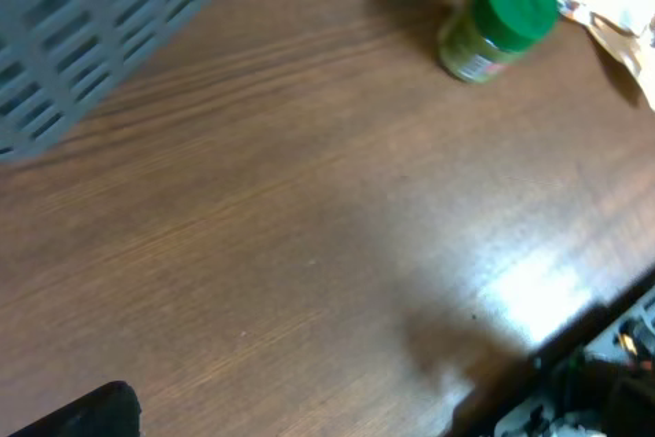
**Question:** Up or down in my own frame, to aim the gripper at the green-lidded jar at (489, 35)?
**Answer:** up

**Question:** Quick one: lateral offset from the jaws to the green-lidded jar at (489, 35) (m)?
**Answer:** 0.078 metres right

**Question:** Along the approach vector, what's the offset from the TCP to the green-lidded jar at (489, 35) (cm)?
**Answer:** 31.0 centimetres

